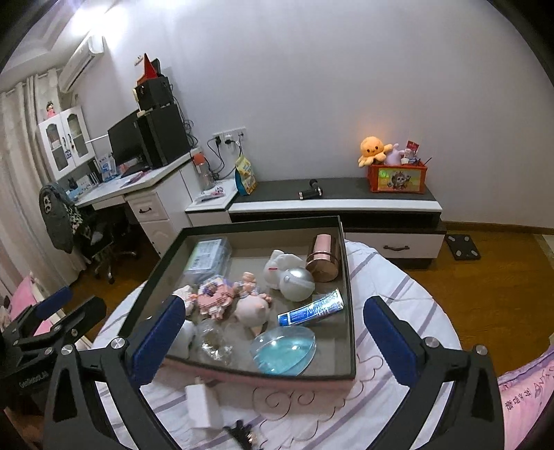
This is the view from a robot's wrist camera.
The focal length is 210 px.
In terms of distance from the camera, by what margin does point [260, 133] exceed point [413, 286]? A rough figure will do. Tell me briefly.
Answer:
My estimate is 97 centimetres.
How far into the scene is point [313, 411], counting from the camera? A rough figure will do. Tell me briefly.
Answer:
I'd estimate 16 centimetres.
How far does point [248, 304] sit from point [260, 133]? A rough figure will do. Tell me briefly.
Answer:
It's about 122 centimetres.
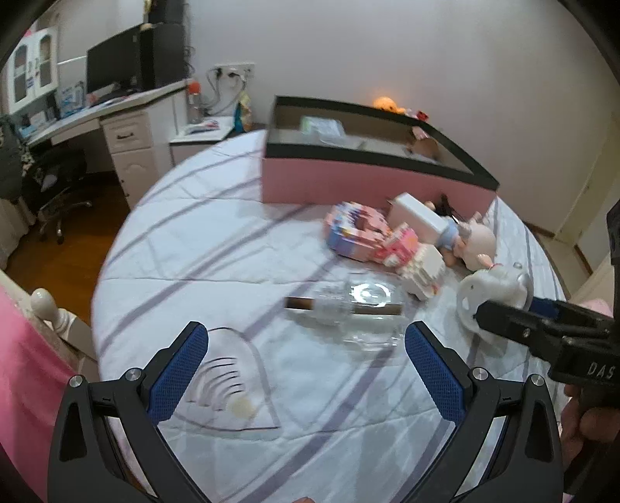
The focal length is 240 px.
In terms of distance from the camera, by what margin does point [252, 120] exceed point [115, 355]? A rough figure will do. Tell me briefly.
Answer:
My estimate is 116 centimetres.
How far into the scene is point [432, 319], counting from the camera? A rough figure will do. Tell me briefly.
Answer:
I'd estimate 15 centimetres.
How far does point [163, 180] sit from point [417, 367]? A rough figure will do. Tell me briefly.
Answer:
It's about 29 centimetres.
